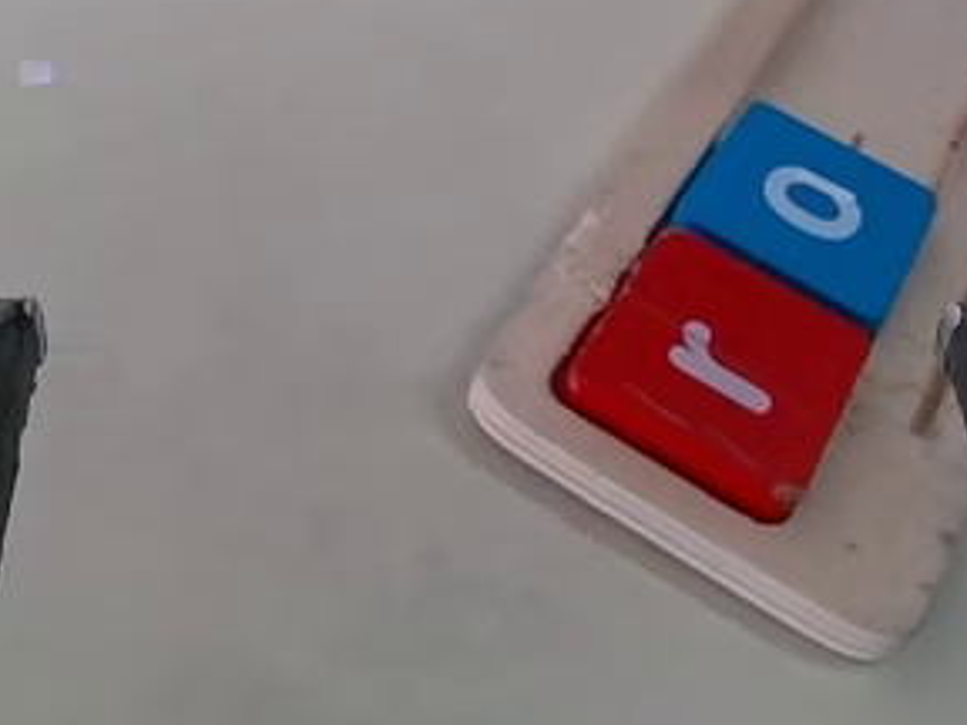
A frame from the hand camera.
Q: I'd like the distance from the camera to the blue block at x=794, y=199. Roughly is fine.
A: about 19 centimetres
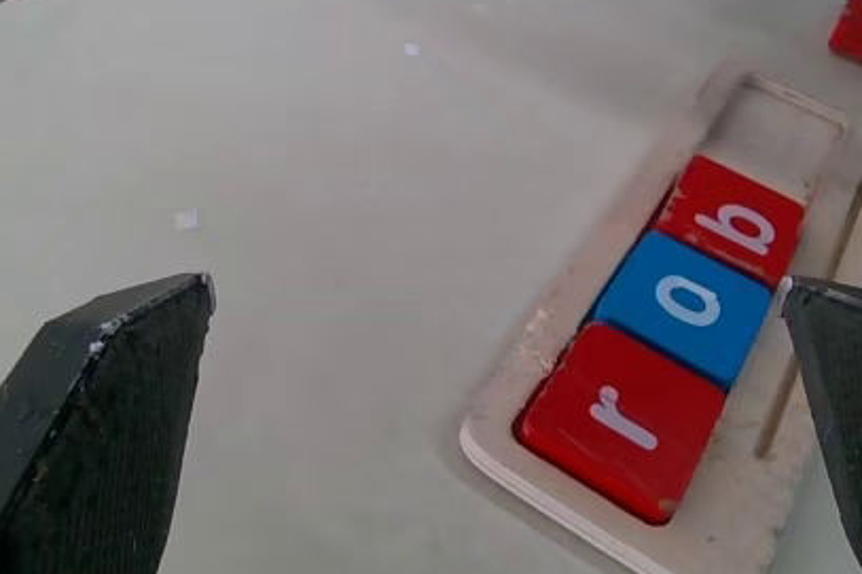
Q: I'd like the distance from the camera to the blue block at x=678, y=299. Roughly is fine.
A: about 18 centimetres
